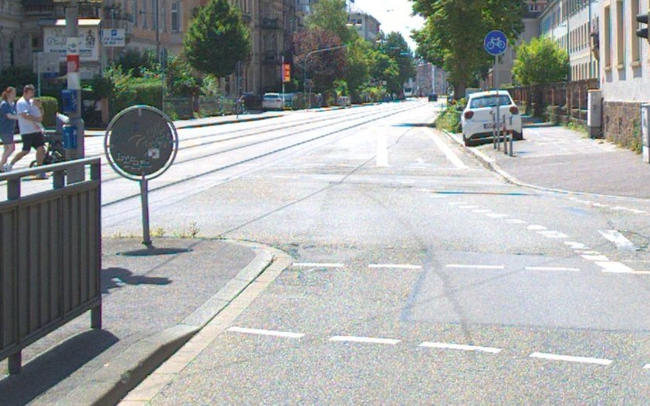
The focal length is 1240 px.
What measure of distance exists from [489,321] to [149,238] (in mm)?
4675

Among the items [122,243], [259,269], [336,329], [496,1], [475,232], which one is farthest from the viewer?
[496,1]

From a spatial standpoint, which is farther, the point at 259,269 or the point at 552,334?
the point at 259,269

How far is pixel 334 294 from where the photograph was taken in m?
9.79

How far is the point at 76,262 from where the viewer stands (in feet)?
24.3

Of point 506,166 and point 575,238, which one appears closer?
point 575,238

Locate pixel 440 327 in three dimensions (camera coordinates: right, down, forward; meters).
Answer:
(0.77, 0.80, 8.37)

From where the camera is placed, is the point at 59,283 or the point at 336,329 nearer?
the point at 59,283

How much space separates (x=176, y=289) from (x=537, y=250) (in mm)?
4038

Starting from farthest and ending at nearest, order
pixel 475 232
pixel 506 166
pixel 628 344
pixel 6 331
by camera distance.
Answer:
pixel 506 166, pixel 475 232, pixel 628 344, pixel 6 331

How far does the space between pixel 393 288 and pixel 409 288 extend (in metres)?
0.17

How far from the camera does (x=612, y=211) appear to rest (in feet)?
52.9

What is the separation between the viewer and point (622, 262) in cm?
1137

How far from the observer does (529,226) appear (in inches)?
552

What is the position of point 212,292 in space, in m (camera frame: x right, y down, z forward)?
(-0.85, 0.65, 9.69)

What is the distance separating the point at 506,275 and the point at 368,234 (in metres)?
3.01

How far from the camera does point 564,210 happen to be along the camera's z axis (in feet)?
52.2

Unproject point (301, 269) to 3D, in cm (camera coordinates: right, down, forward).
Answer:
(-20, 55, 1114)

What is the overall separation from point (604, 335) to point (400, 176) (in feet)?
49.0

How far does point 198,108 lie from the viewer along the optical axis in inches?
3042

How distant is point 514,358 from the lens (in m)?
7.30

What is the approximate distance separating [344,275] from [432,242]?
2.02 m

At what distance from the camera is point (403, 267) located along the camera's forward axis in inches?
437
